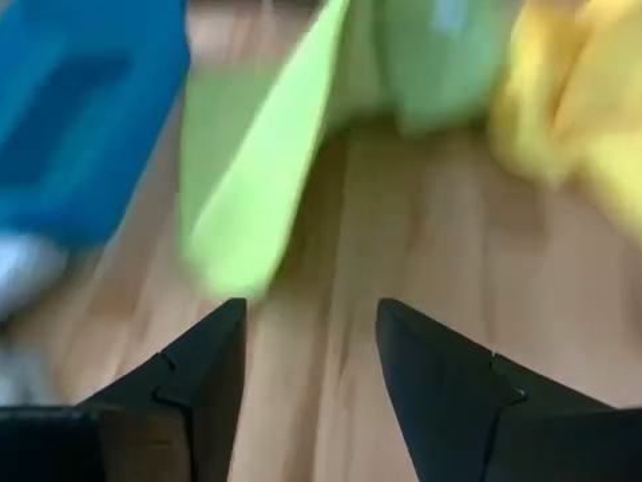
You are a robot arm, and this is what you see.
Left of the end effector or right of it, where's the yellow towel at column 598, row 114?
1: right 2: left
1

Would the jaws have to travel up or down in the wrist-cam image to be aimed directly at the yellow towel at column 598, row 114?
1: up 2: down
1

Along the approach axis, how far is the yellow towel at column 598, row 114 ahead of the jaws?
1: 0.197 meters 2: 0.130 meters
1

